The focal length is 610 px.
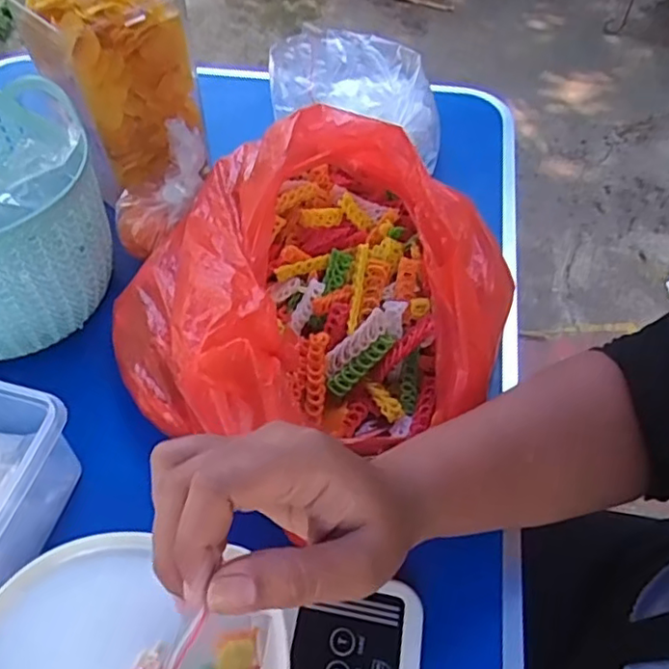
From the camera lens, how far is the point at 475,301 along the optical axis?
0.42m

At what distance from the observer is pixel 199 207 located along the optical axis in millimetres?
453

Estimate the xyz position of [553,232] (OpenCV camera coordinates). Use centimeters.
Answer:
(51.7, -24.0, 143.9)

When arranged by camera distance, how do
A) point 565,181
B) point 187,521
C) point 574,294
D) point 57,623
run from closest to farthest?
point 187,521 < point 57,623 < point 574,294 < point 565,181

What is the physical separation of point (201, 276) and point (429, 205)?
162mm

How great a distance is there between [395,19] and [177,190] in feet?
6.47

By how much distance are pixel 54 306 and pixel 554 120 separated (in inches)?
63.30

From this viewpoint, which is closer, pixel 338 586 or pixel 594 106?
pixel 338 586

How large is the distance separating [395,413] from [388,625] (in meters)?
0.13

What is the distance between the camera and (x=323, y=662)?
30.9 centimetres

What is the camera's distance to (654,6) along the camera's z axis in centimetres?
195.5

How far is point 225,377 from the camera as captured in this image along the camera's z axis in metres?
0.34

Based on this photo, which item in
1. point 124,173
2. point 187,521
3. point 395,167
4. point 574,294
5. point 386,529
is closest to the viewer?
point 187,521

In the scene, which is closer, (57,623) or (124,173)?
(57,623)

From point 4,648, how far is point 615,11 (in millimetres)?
2197

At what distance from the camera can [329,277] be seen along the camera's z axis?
0.44 metres

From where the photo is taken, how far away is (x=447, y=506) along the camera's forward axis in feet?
0.98

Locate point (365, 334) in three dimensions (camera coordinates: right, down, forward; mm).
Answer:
(22, 0, 420)

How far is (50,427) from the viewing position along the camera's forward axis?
0.36 metres

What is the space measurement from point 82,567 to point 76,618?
0.02 m

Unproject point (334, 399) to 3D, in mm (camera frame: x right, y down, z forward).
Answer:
(0, 44, 416)

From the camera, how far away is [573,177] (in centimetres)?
154.4
